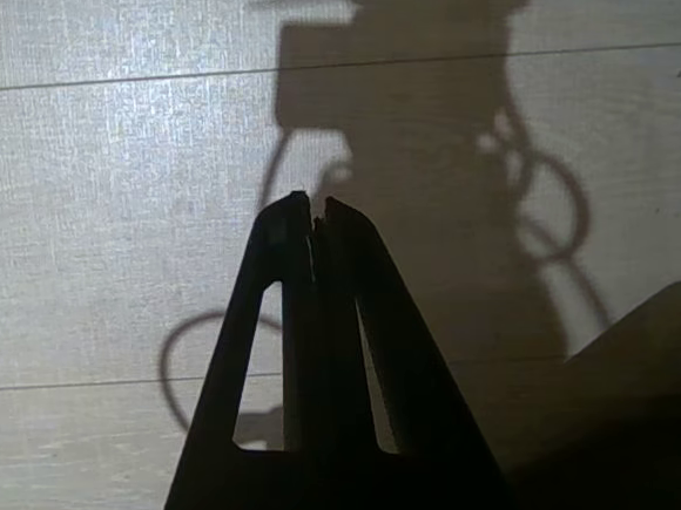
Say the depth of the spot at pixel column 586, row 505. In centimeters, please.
55.5 cm
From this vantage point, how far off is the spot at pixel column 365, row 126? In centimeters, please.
46.1 cm
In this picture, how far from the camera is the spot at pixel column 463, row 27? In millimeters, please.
450 mm
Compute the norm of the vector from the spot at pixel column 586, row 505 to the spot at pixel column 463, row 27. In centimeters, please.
33.8 cm
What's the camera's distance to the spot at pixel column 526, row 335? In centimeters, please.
51.3 cm
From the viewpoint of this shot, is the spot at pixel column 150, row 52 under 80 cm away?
yep
